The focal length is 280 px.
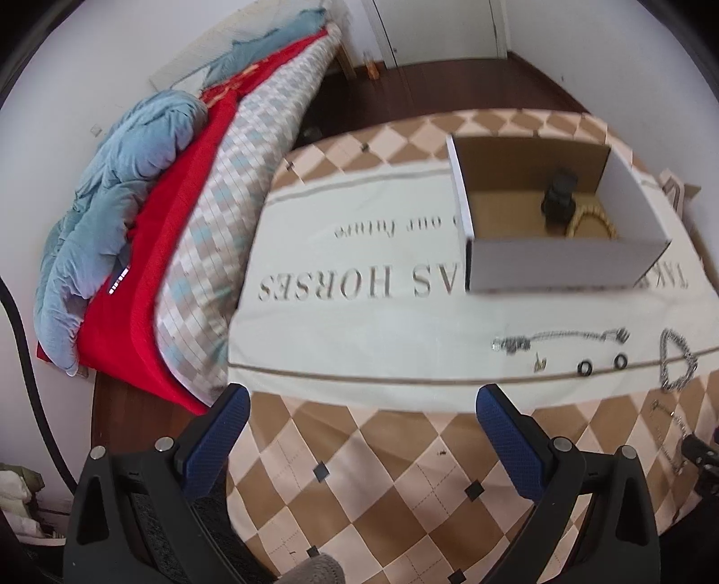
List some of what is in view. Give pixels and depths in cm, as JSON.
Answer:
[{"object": "cream cloth", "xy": [360, 323], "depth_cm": 23.4}, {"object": "checkered table", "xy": [360, 472], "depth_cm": 18.3}]

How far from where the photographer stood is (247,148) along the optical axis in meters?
0.449

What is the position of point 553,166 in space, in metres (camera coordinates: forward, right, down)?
(0.197, 0.189, -0.136)

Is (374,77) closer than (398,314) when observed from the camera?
No

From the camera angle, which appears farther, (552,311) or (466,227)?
(552,311)

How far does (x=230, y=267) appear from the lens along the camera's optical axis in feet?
1.205

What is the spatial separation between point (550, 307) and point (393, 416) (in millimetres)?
153

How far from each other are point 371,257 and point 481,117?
282 mm

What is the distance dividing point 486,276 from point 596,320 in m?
0.111

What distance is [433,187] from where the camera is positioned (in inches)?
10.70

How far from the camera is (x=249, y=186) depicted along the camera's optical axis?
412mm

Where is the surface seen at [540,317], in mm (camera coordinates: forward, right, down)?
(187, 143, 10)

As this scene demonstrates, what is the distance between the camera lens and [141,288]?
0.295 meters

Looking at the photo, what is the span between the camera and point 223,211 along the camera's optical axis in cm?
37.8

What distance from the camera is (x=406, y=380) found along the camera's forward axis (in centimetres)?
20.3

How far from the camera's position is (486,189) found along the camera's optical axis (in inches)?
9.65

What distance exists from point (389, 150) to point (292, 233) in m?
0.167
